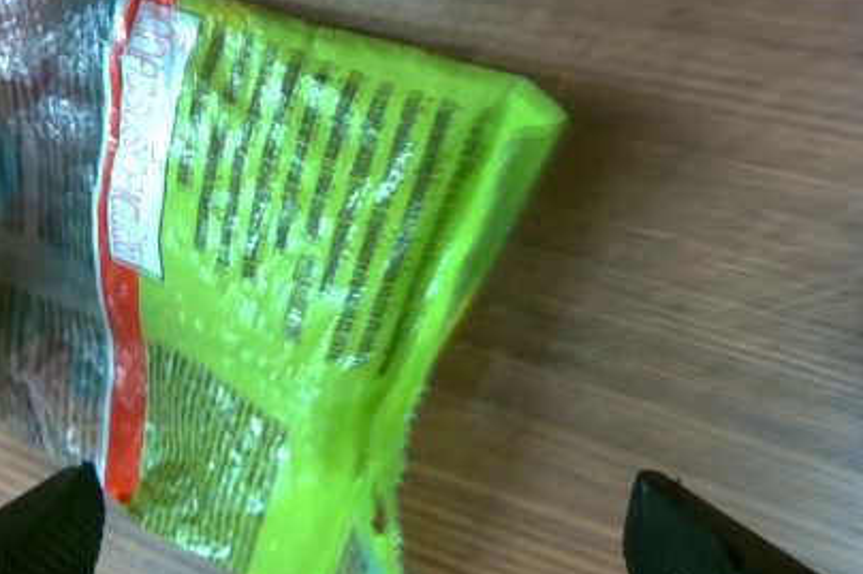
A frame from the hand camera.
From the wrist camera, does the pale green packet at <191, 216> show up left or right of the gripper?
left
If we only count the gripper's forward direction, how far is the pale green packet at <191, 216> from the fingertips (centimeters)?
4.2cm
wrist cam: the pale green packet at <191, 216> above or below the jaws' center line, how far
(Unit: centimeters)
up 2.6cm
